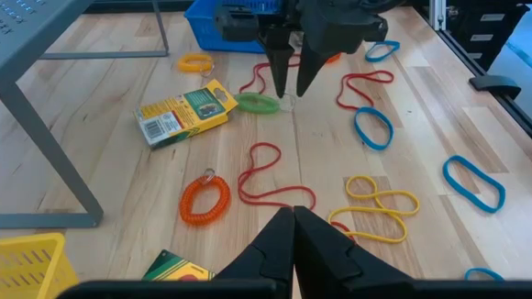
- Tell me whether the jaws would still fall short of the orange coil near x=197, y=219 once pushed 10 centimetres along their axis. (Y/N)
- Y
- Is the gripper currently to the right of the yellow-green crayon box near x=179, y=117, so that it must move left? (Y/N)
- Y
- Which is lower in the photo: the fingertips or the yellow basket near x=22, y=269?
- the yellow basket near x=22, y=269
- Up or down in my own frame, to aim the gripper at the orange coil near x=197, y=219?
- down
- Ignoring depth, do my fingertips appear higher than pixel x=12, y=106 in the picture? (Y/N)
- N
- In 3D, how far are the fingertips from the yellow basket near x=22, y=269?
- 22.8 centimetres
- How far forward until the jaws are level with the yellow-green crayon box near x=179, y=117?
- 25.7 centimetres
